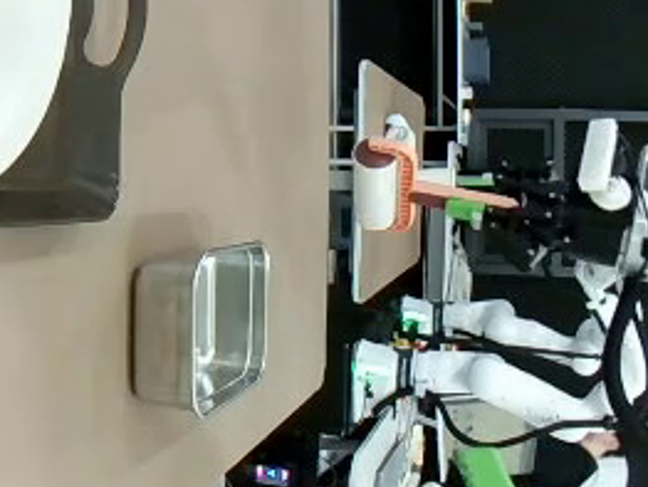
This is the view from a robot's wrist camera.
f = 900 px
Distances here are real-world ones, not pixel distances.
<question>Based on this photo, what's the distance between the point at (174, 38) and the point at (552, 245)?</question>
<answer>Approximately 40.8 centimetres.</answer>
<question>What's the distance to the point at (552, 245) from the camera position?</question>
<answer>Approximately 85.4 centimetres.</answer>
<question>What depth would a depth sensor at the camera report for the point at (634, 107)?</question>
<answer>Approximately 462.4 centimetres.</answer>
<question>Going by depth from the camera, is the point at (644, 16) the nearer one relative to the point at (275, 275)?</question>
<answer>No.</answer>
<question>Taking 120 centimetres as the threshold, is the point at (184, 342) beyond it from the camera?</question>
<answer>No.</answer>
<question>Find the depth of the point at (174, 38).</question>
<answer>Approximately 71.3 centimetres.</answer>
